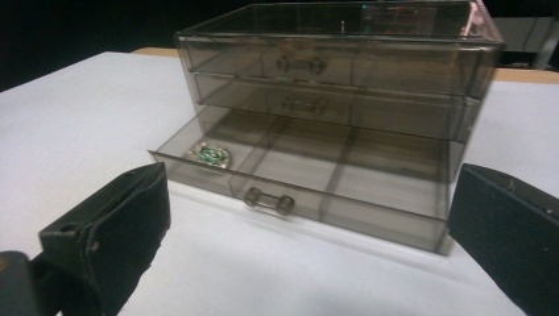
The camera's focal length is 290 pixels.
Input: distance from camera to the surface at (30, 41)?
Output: 63.8 cm
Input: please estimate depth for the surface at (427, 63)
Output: 17.6 cm
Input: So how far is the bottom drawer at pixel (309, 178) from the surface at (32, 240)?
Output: 21.5 cm
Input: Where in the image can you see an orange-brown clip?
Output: not in this picture
